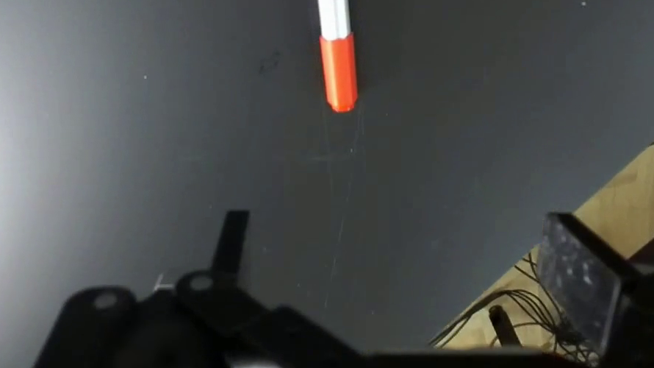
What depth does the camera see pixel x=393, y=115 at? Roughly is fine.
=> 37 centimetres
How far does the camera sit from pixel x=420, y=263? Roughly is fine.
=> 46 centimetres
Estimate the distance that separates pixel x=529, y=318 and pixel x=78, y=250. Roughly is fine.
=> 166 centimetres
Estimate the real-world distance between pixel x=420, y=263 and pixel x=393, y=115. Roughly is fine.
=> 15 centimetres
please estimate depth for pixel x=460, y=165
Roughly is fine.
=> 40 centimetres
Do you think pixel x=612, y=6 or pixel x=529, y=318 is closer to the camera?
=> Pixel x=612, y=6
What depth does the camera see pixel x=78, y=250 at? Roughly is fine.
=> 41 centimetres
